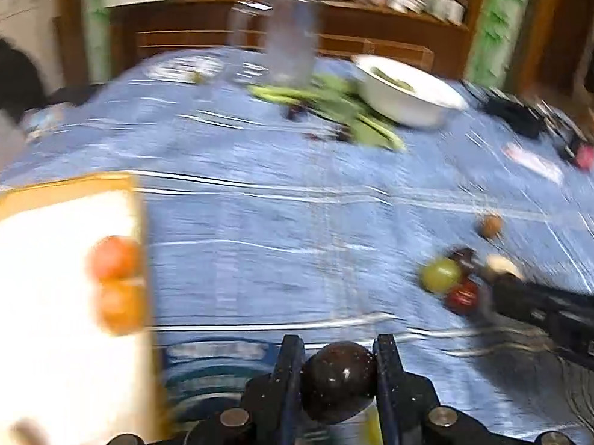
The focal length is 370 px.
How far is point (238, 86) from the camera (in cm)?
48.4
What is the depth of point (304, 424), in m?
0.17
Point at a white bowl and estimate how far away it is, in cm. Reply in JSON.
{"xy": [425, 108], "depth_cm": 41.1}
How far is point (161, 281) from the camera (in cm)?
22.4
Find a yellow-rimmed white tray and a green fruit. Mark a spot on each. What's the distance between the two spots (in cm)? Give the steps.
Yellow-rimmed white tray: pixel (97, 390), depth ~ 16.0 cm
Green fruit: pixel (438, 276), depth ~ 24.0 cm
Offset across the image ~ 20.6 cm
Depth offset = 24.0 - 16.0 = 8.0 cm
Total distance = sqrt(offset across the image**2 + depth offset**2) = sqrt(20.6**2 + 8.0**2) = 22.1 cm
